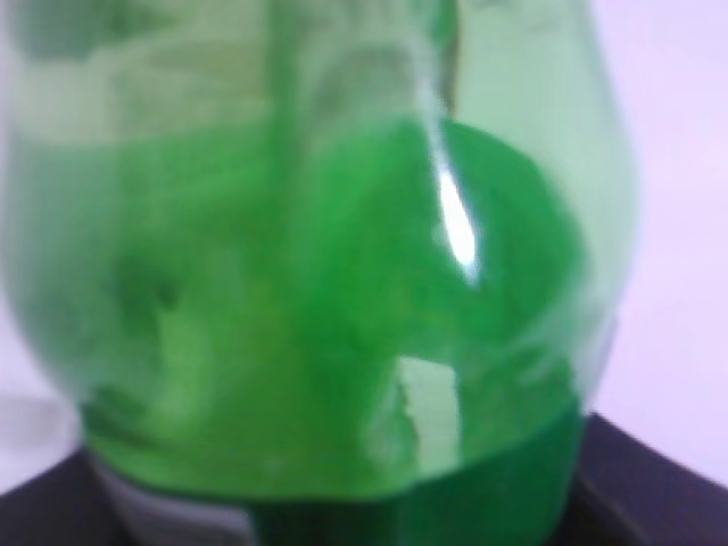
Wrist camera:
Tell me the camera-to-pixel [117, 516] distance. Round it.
6 centimetres

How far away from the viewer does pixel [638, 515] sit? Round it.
6 centimetres

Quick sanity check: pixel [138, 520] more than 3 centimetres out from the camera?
yes

